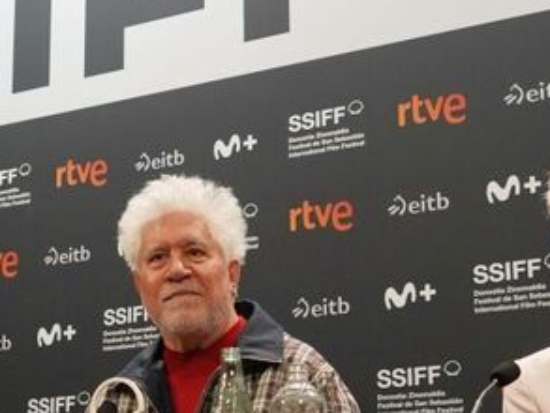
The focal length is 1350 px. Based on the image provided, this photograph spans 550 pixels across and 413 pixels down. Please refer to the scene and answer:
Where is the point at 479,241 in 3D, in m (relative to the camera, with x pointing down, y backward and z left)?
(0.08, -3.13, -0.47)

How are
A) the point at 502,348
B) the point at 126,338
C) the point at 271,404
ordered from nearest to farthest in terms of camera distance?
1. the point at 271,404
2. the point at 502,348
3. the point at 126,338

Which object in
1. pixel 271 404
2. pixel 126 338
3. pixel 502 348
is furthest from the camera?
pixel 126 338

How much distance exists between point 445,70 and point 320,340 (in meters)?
0.72

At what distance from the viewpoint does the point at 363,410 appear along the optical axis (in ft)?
10.6

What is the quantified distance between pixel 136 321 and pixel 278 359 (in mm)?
1188

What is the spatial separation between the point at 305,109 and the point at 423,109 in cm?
33

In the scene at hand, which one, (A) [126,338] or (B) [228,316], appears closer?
(B) [228,316]

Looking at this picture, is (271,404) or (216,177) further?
(216,177)

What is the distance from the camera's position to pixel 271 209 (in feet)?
11.3

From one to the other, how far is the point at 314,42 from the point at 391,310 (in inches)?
28.6

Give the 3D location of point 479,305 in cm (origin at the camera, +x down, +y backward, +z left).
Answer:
(22, -310, -46)

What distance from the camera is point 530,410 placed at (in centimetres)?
220

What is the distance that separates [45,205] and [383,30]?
44.1 inches

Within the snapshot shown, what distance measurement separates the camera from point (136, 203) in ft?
8.73

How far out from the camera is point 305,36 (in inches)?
137

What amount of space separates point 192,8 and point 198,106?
0.27 metres

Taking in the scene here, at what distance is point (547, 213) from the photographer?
3.05 meters

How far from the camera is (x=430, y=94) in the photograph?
3265mm

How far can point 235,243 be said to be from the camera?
8.79ft

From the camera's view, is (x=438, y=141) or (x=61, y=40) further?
(x=61, y=40)

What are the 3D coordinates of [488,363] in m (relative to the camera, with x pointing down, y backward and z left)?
(0.35, -3.08, -0.48)

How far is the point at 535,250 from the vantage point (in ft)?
9.99
